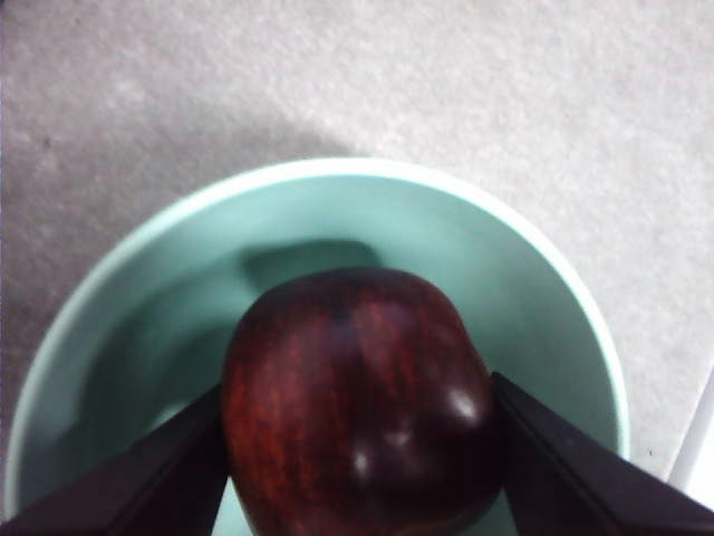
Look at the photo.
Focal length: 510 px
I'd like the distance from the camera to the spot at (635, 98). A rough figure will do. 18 centimetres
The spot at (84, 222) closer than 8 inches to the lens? yes
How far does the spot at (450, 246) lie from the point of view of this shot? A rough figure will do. 13 centimetres
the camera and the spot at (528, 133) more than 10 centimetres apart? yes
